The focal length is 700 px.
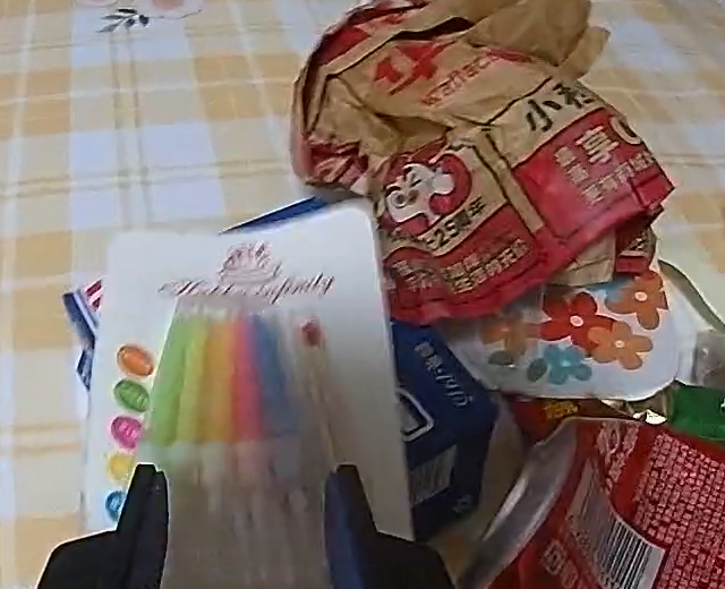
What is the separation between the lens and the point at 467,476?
6.96 inches

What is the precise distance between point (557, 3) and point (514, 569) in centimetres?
20.8

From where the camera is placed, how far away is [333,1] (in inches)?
14.23

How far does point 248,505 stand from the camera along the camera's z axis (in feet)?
0.40

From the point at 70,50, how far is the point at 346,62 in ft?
0.53

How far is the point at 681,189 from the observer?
321 mm

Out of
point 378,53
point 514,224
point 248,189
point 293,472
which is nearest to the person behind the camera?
point 293,472

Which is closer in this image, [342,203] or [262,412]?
[262,412]

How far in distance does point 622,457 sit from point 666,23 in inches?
15.52

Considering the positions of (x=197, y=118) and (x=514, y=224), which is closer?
(x=514, y=224)

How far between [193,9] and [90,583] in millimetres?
318

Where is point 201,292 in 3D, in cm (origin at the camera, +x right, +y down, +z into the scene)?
(-3.8, 0.0, 16.2)

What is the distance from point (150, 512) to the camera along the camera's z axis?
97 mm

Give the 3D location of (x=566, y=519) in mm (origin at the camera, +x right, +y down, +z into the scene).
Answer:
(46, 48, 142)

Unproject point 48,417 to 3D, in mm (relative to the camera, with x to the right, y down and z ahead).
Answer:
(-89, 36, 183)

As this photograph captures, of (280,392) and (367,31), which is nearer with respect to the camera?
(280,392)

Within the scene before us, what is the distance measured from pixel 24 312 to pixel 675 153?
319mm

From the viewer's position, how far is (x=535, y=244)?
173mm

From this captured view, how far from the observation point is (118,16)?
0.32m

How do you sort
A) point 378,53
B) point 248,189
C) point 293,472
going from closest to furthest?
point 293,472 < point 378,53 < point 248,189

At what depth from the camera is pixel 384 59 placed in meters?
0.21

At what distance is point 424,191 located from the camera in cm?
19.0

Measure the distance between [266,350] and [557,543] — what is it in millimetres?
75
